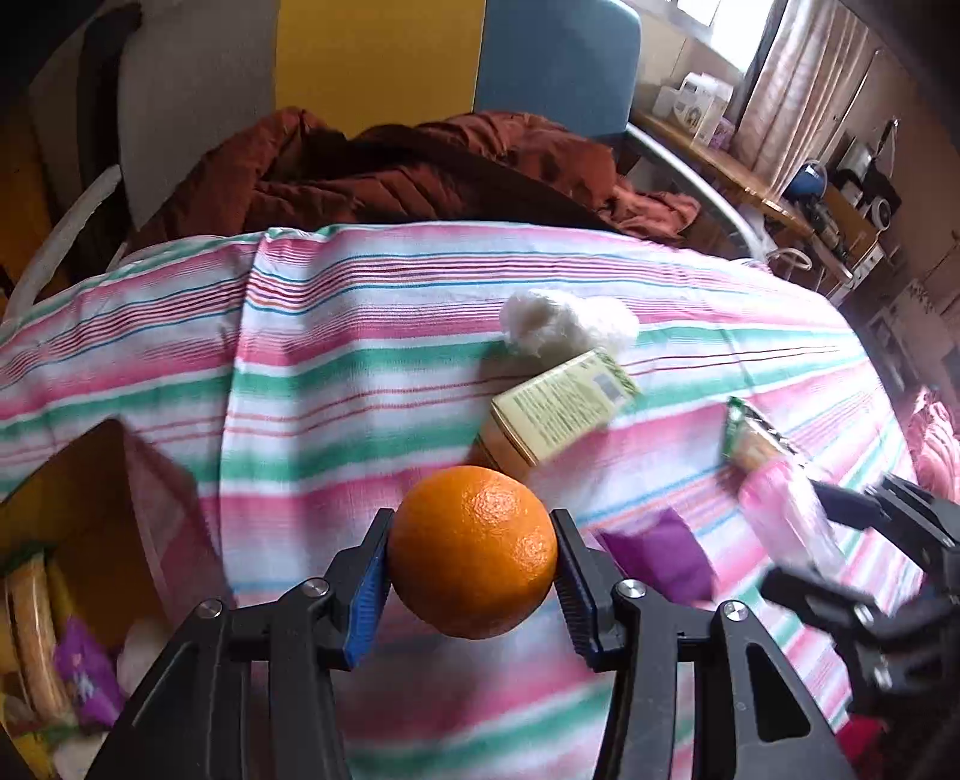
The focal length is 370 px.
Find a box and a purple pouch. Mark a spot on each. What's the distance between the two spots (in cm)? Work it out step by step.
Box: at (538, 418), depth ≈ 14.2 cm
Purple pouch: at (665, 556), depth ≈ 12.7 cm
Offset in the image plane ≈ 7.6 cm
Depth offset = 14.2 − 12.7 = 1.5 cm
Total distance = √(offset in the image plane² + depth offset²) = √(7.6² + 1.5²) = 7.7 cm
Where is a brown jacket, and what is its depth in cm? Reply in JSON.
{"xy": [288, 171], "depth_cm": 28.6}
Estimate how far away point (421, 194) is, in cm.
29.8
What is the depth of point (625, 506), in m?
0.165
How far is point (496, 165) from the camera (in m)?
0.294
